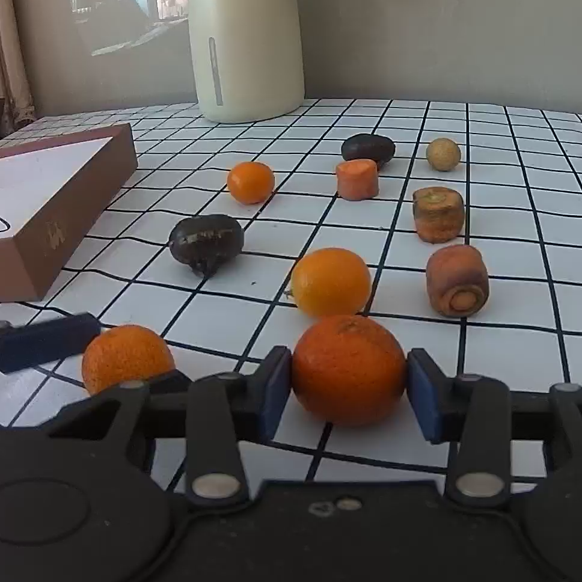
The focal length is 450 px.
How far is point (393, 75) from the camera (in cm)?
55.6
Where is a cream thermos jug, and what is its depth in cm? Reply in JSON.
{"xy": [247, 18], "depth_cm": 42.9}
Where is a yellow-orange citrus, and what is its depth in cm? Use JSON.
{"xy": [331, 281], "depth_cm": 19.7}
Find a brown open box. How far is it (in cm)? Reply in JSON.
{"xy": [55, 235], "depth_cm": 25.2}
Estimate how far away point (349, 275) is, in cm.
19.9
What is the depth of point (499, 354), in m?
0.186
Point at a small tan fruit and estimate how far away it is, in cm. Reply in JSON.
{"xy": [444, 154], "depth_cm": 34.0}
